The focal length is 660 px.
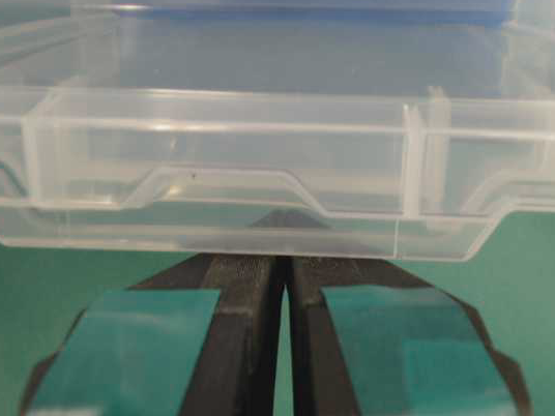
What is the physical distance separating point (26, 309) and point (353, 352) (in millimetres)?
282

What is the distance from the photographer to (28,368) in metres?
0.335

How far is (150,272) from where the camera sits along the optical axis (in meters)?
0.311

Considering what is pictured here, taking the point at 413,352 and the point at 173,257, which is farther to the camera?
the point at 173,257

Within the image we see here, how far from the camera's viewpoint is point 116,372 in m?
0.072

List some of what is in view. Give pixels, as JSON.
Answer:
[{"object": "lid", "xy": [225, 149]}]

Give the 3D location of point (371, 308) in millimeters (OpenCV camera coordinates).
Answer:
(12, 13, 88)

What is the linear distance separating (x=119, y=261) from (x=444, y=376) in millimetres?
256

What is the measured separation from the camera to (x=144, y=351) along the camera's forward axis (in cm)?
7.6

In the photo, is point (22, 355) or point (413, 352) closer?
point (413, 352)

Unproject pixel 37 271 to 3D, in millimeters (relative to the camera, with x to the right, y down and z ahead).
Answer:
(-116, 31, 317)

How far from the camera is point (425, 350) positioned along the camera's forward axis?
77 mm

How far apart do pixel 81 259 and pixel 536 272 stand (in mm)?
209

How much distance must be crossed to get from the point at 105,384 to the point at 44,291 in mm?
269

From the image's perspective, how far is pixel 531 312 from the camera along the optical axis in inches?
11.71

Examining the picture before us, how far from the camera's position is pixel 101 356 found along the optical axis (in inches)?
2.95

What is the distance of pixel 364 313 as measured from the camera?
8.6 cm
